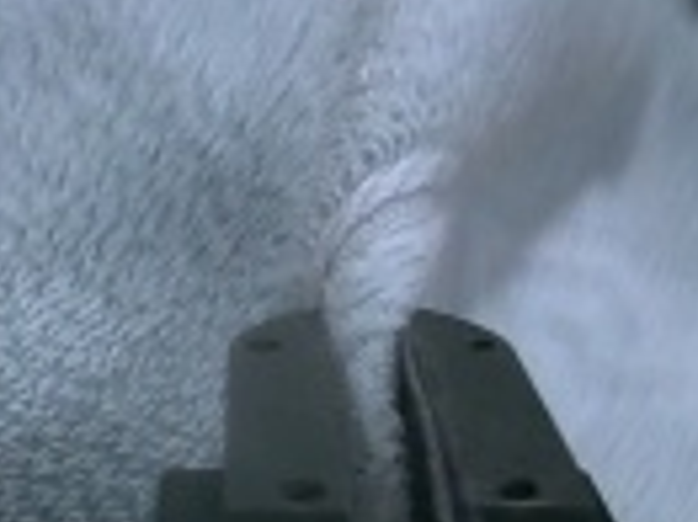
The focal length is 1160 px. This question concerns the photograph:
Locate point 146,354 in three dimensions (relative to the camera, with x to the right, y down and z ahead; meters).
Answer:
(-0.024, 0.011, 0.136)

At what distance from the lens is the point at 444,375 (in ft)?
0.317

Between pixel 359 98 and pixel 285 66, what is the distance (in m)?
0.012

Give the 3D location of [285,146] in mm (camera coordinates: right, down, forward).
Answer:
(-9, -15, 157)

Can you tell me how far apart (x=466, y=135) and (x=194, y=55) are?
39 millimetres

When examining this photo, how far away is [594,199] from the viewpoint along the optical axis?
0.231m

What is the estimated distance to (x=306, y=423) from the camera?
3.56 inches

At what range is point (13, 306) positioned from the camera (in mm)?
131

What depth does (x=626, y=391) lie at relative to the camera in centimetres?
20.8

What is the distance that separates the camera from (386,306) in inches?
4.84

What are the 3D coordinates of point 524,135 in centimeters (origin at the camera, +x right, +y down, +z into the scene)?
(2.7, -2.0, 18.8)

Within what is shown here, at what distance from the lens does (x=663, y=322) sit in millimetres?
225

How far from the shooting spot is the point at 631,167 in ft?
0.792

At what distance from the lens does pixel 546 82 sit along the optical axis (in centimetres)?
18.9

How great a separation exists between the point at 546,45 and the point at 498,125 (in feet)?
0.067
